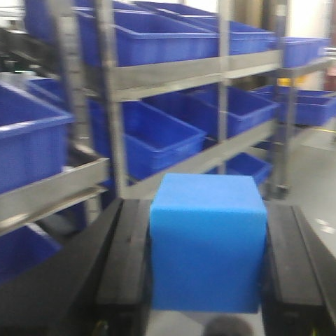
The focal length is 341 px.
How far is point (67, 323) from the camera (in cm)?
6.1
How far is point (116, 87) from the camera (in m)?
1.00
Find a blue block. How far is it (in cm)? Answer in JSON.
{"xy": [209, 242], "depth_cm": 9.9}
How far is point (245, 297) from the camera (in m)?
0.10
